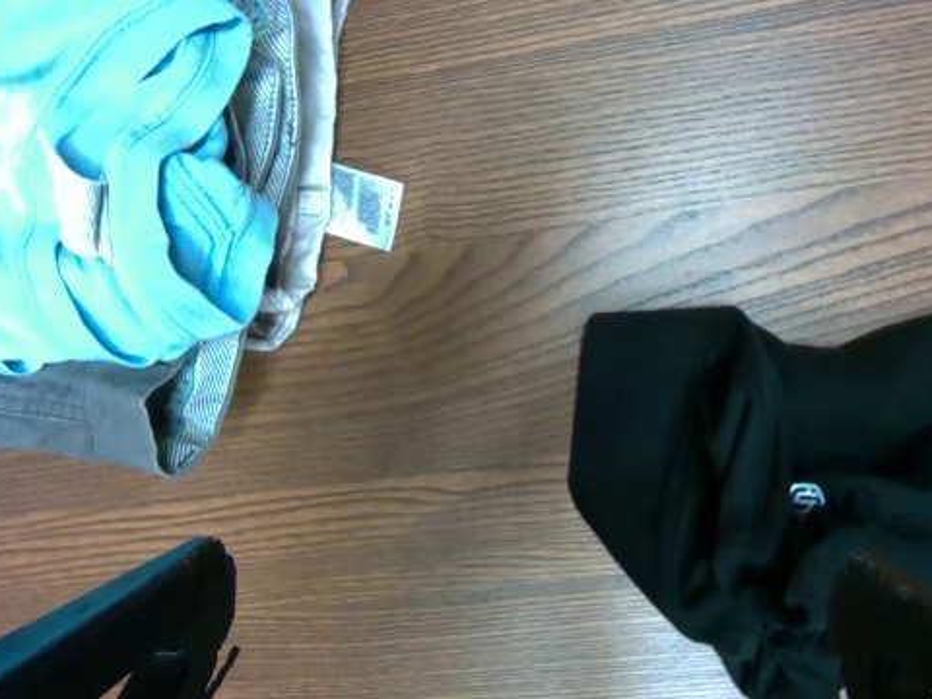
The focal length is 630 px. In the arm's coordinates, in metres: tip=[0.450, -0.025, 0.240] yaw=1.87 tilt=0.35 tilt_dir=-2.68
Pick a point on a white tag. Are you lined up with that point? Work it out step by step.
White tag: pixel (367, 195)
Going straight down, the gripper lands at: (561, 365)
Offset right in the picture ≈ -0.101 m
Offset up in the picture ≈ 0.089 m
Picture right, in the arm's axes = (cos(yaw), sin(yaw)) = (cos(1.87), sin(1.87)) = (-0.295, 0.956)
Picture up, in the arm's axes = (-sin(yaw), cos(yaw)) = (-0.956, -0.295)
Move = offset right × picture right + offset up × picture up = -0.101 × (-0.295, 0.956) + 0.089 × (-0.956, -0.295) = (-0.055, -0.123) m
Target = tip + move = (0.450, -0.025) + (-0.055, -0.123) = (0.395, -0.148) m
Length of the move = √((-0.055)² + (-0.123)²) = 0.135 m
Lined up (within 0.02 m)? 0.135 ≥ 0.02, so no
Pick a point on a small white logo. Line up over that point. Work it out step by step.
Small white logo: pixel (808, 496)
Going straight down, the gripper lands at: (561, 365)
Offset right in the picture ≈ 0.108 m
Offset up in the picture ≈ -0.046 m
Picture right, in the arm's axes = (cos(yaw), sin(yaw)) = (cos(1.87), sin(1.87)) = (-0.295, 0.956)
Picture up, in the arm's axes = (-sin(yaw), cos(yaw)) = (-0.956, -0.295)
Move = offset right × picture right + offset up × picture up = 0.108 × (-0.295, 0.956) + (-0.046) × (-0.956, -0.295) = (0.012, 0.117) m
Target = tip + move = (0.450, -0.025) + (0.012, 0.117) = (0.462, 0.092) m
Length of the move = √(0.012² + 0.117²) = 0.118 m
Lined up already (within 0.02 m)? 0.118 ≥ 0.02, so no
